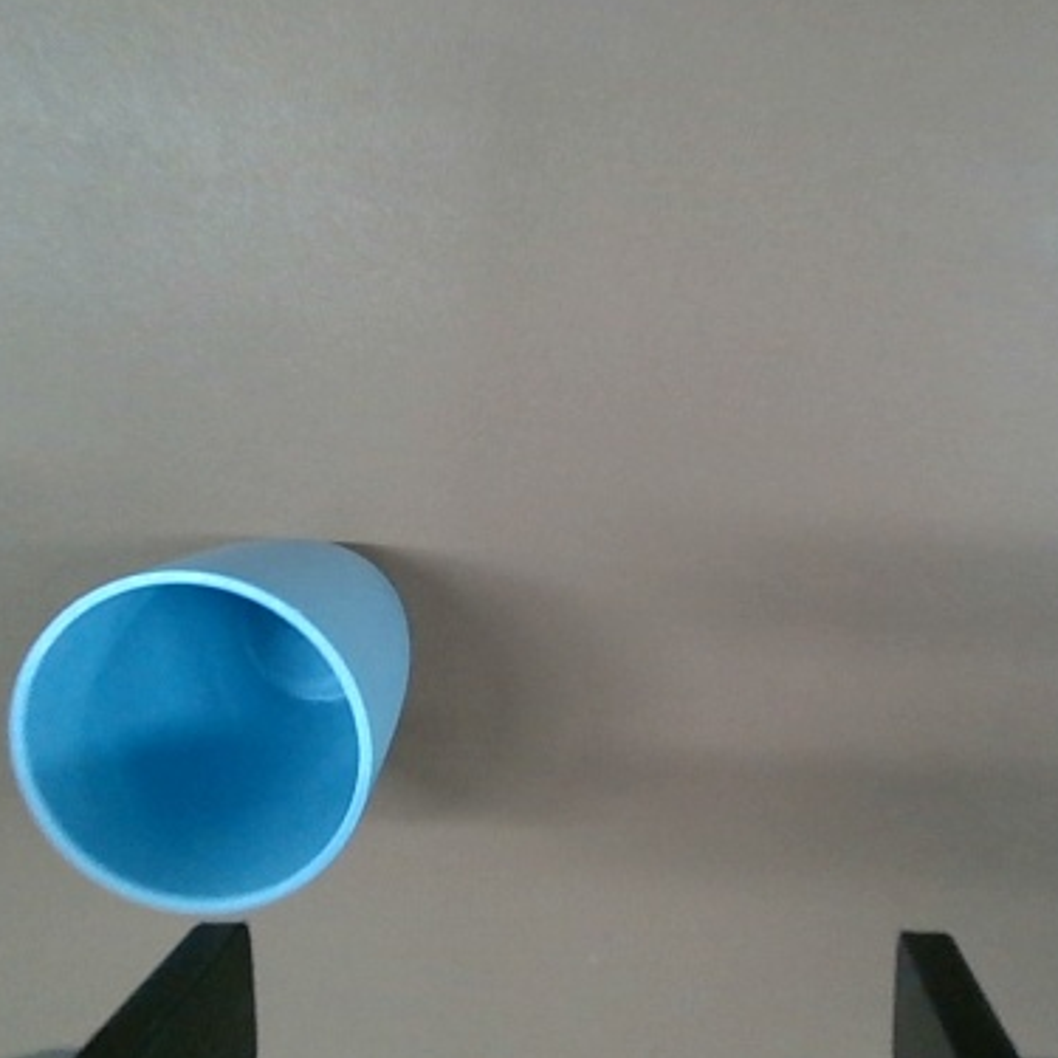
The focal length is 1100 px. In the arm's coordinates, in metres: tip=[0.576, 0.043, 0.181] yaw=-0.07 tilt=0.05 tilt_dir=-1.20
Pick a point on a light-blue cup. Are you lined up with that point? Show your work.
Light-blue cup: pixel (207, 706)
Spot straight below the gripper: (602, 653)
Gap right in the image ≈ -0.115 m
Gap up in the image ≈ -0.008 m
Image right, in the arm's axes = (cos(yaw), sin(yaw)) = (cos(-0.07), sin(-0.07)) = (0.998, -0.070)
Image up, in the arm's axes = (-sin(yaw), cos(yaw)) = (0.070, 0.998)
Move = gap right × image right + gap up × image up = -0.115 × (0.998, -0.070) + (-0.008) × (0.070, 0.998) = (-0.115, 0.000) m
Goal = tip + move = (0.576, 0.043) + (-0.115, 0.000) = (0.461, 0.043) m
Length of the move = √((-0.115)² + 0.000²) = 0.115 m
Lined up (within 0.02 m)? 0.115 ≥ 0.02, so no
